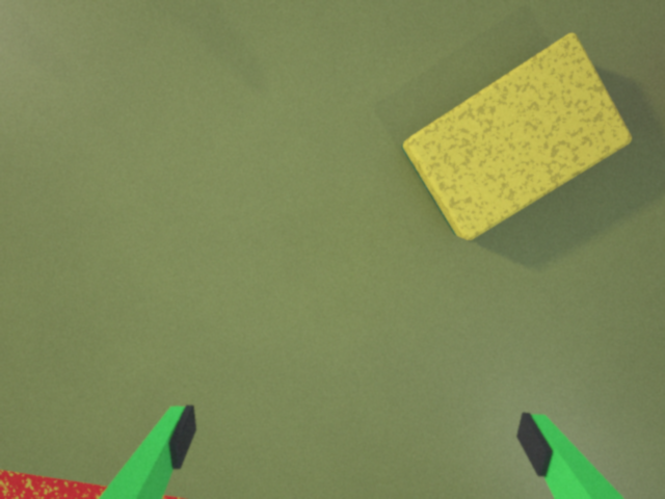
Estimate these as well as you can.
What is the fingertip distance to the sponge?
That's about 174 millimeters.
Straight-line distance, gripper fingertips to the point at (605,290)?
Approximately 214 millimeters.
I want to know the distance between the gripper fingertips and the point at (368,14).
About 221 millimeters.
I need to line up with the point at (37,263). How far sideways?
That's 197 millimeters left.
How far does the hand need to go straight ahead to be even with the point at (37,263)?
152 millimeters more.
